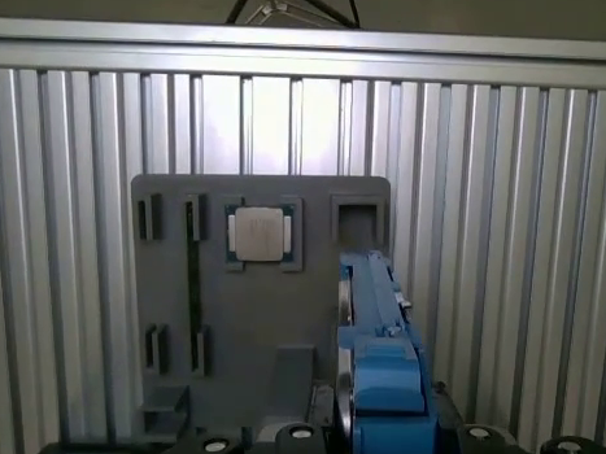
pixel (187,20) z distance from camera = 1.161 m
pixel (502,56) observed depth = 0.403 m
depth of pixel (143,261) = 0.425 m
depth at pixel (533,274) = 0.420 m
